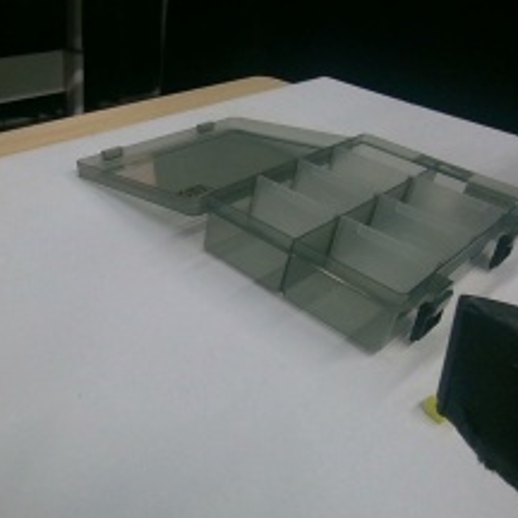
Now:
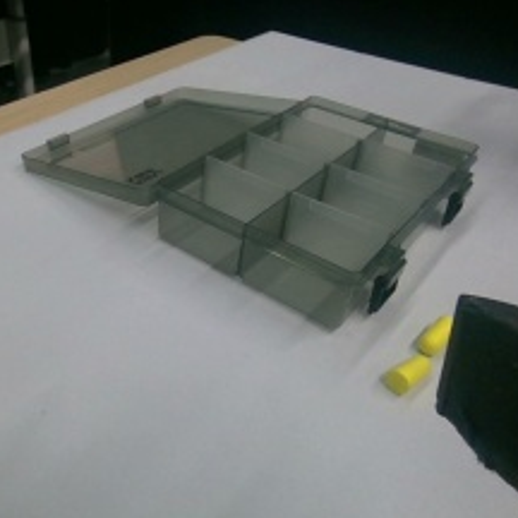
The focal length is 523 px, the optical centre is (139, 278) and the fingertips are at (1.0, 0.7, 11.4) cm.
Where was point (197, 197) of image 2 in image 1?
[247, 213]
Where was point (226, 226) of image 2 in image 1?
[275, 240]
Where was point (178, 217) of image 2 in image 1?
[227, 230]
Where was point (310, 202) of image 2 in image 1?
[359, 227]
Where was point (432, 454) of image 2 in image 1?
[465, 476]
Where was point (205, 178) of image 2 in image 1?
[254, 197]
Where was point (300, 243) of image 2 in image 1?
[348, 263]
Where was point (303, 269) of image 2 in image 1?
[350, 288]
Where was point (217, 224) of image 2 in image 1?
[266, 237]
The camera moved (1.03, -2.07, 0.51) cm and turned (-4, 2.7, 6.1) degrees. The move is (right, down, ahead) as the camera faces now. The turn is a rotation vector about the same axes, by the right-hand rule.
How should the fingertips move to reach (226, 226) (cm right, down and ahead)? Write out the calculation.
Same point in image 1: (275, 240)
Lens distortion: small
Corrected for the turn = (275, 240) rotated by (4, -2.7, -6.1) degrees = (243, 191)
Parallax in y = 191 - 226 = -35 px
Pixels from centre = 191 - 278 = -87 px
Depth = (focal length * move down - pixels from centre * move ahead) / parallax = (523 * (-2.07) - (-87) * 0.51) / (-35) = (-1082.61 - (-44.37)) / (-35) = -1038.24 / (-35) = 29.7 cm
Right of the camera = (x - centre x) * depth / focal length = (226 - 139) * 29.7 / 523 = 4.9 cm
Down from the camera = (y - centre y) * depth / focal length = (226 - 278) * 29.7 / 523 = -3.0 cm
Offset = (right, down, depth) - fingertips = (4.9, -3.0, 29.7) - (1.0, 0.7, 11.4) = (3.9, -3.7, 18.3) cm
Would closing now pinch that exact spot? no
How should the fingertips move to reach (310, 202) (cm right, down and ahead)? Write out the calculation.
Same point in image 1: (359, 227)
Lens distortion: small
Corrected for the turn = (359, 227) rotated by (4, -2.7, -6.1) degrees = (324, 169)
Parallax in y = 169 - 202 = -33 px
Pixels from centre = 169 - 278 = -109 px
Depth = (focal length * move down - pixels from centre * move ahead) / parallax = (523 * (-2.07) - (-109) * 0.51) / (-33) = (-1082.61 - (-55.59)) / (-33) = -1027.02 / (-33) = 31.1 cm
Right of the camera = (x - centre x) * depth / focal length = (310 - 139) * 31.1 / 523 = 10.2 cm
Down from the camera = (y - centre y) * depth / focal length = (202 - 278) * 31.1 / 523 = -4.5 cm
Offset = (right, down, depth) - fingertips = (10.2, -4.5, 31.1) - (1.0, 0.7, 11.4) = (9.2, -5.2, 19.7) cm
Would closing now pinch that exact spot? no
